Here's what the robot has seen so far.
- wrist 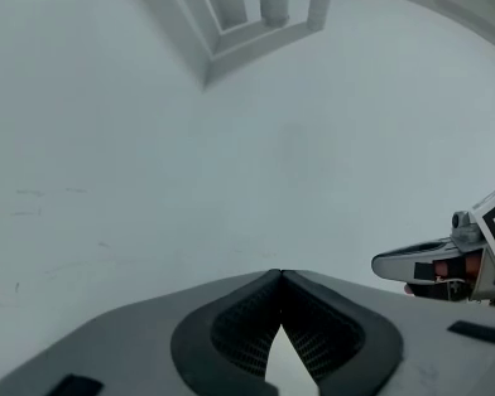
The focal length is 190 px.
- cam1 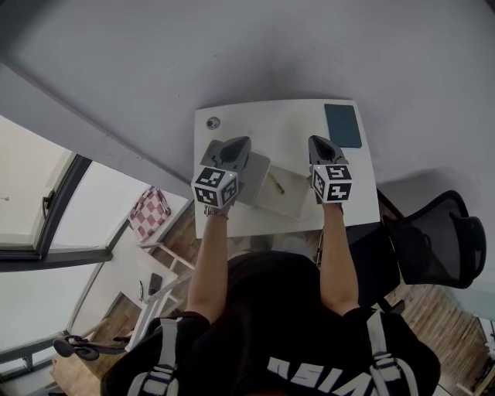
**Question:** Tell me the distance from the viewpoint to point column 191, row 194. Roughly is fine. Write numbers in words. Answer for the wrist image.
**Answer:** eighty-three centimetres

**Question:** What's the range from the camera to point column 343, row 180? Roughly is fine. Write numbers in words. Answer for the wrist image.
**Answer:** seventy centimetres

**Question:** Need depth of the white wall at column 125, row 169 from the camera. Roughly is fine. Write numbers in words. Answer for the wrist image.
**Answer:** fifty centimetres

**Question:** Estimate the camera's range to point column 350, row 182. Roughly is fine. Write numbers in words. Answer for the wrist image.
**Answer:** sixty-nine centimetres

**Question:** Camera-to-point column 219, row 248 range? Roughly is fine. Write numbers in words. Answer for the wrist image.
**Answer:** eighty centimetres

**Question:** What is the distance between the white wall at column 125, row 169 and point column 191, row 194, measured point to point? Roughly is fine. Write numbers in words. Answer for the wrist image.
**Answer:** thirty-five centimetres

